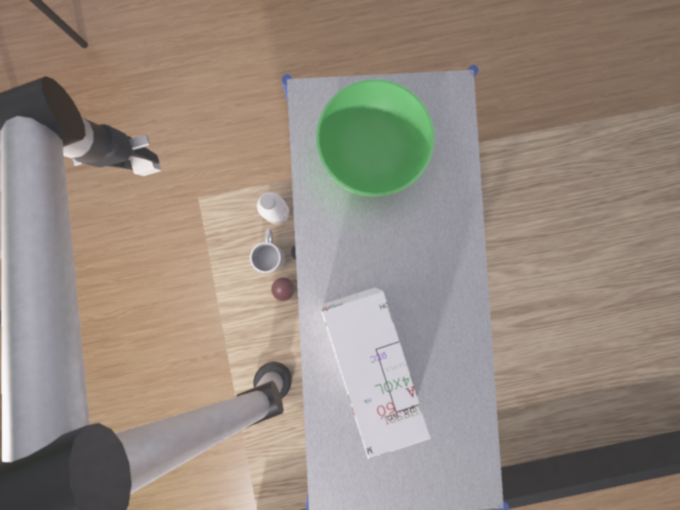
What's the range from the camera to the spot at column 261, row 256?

1.070 m

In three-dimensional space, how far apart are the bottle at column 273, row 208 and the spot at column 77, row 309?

0.590 m

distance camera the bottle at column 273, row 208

0.931 m

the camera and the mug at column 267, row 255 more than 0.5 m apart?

Yes

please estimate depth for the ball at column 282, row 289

1.016 m

